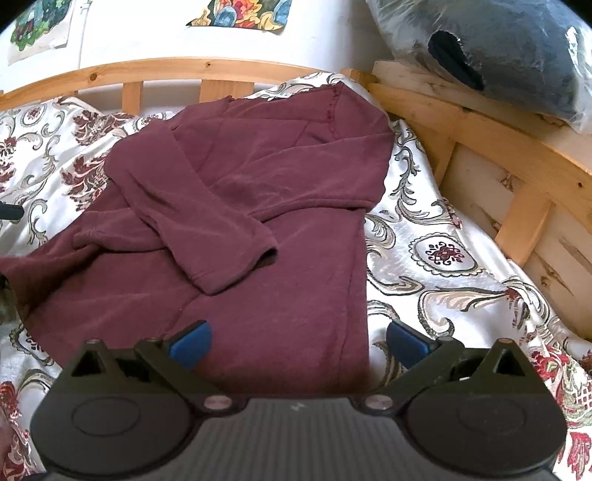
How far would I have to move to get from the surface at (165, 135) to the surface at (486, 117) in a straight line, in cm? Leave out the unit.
44.1
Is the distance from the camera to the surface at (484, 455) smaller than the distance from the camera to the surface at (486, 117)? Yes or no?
yes
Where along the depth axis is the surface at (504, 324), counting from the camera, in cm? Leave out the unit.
12.6
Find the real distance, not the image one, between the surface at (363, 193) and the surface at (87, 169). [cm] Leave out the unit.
41.3
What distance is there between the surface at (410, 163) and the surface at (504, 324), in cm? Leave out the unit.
28.6
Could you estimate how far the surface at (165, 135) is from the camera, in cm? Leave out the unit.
33.8
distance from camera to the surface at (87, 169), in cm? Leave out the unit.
31.9
